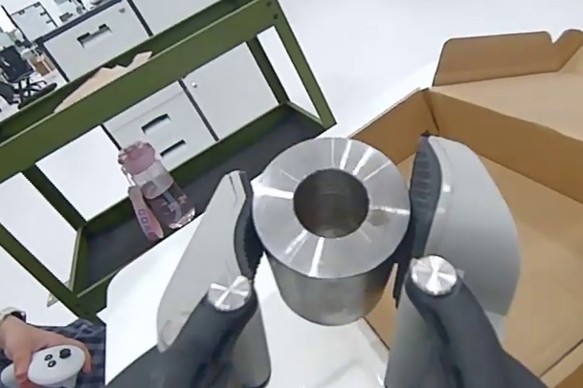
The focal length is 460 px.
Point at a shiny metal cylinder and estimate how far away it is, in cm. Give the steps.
Pixel: (347, 251)
Endpoints: (266, 255), (408, 201)
Span in the image = √((408 - 266)² + (255 - 201)²) = 152 px
Actual span ≈ 3.6 cm
Distance = focal length × actual span / span in the image = 460 × 3.6 / 152 = 10.9 cm
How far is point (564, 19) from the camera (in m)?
2.03
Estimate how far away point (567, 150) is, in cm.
36.1
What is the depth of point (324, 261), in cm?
10.3
